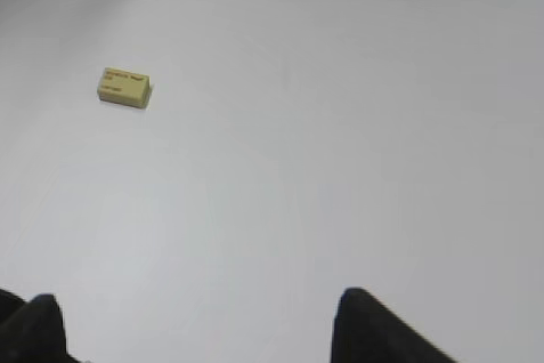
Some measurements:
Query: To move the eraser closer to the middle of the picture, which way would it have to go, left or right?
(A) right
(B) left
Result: (A)
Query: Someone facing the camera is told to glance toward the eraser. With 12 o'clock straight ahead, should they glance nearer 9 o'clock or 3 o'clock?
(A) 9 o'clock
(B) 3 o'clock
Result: (B)
